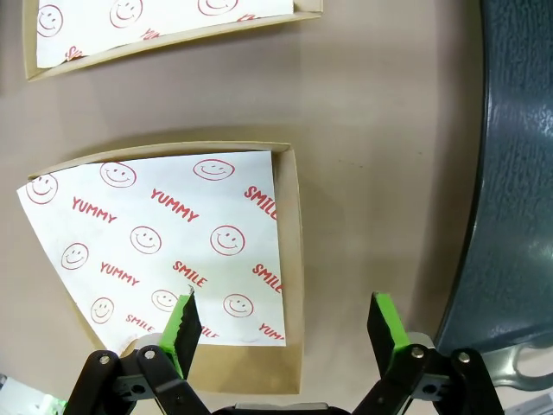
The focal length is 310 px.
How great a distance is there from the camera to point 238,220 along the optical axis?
0.507 ft

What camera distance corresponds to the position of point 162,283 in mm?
172

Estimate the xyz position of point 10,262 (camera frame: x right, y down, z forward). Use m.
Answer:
(-0.213, 0.038, 0.183)

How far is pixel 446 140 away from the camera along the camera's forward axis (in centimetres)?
13.4

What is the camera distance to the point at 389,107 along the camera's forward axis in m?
0.131

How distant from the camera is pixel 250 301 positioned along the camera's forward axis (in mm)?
177

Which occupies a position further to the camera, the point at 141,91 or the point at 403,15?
the point at 141,91

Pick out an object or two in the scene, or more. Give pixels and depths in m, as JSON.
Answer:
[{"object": "bare table", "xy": [389, 130], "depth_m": 0.135}, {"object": "box wall", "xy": [291, 260], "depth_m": 0.162}]

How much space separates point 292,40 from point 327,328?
16.0 centimetres

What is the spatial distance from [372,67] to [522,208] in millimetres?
115

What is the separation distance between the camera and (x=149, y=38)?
11.7 centimetres

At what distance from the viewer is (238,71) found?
12.8 centimetres

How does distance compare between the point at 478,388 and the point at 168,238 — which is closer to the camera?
the point at 478,388

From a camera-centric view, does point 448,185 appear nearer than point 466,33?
No

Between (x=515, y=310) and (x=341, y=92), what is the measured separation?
0.618 ft

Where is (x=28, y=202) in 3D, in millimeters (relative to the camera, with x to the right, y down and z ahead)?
(-119, -6, 117)

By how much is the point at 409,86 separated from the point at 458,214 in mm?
73

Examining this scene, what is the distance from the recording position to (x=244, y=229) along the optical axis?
15.7 cm
